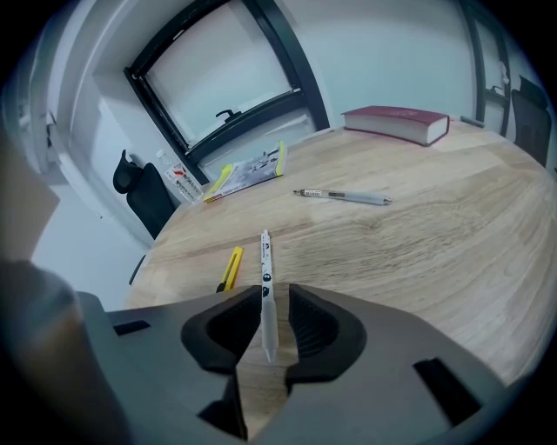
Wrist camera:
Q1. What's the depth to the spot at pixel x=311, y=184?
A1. approximately 221 millimetres

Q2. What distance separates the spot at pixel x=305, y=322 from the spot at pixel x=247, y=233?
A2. approximately 149 millimetres

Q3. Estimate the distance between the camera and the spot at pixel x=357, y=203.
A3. approximately 152 millimetres

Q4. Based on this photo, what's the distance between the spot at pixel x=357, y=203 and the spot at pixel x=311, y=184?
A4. approximately 91 millimetres

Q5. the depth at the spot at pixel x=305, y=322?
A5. approximately 81 millimetres

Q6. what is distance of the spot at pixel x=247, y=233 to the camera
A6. approximately 203 millimetres

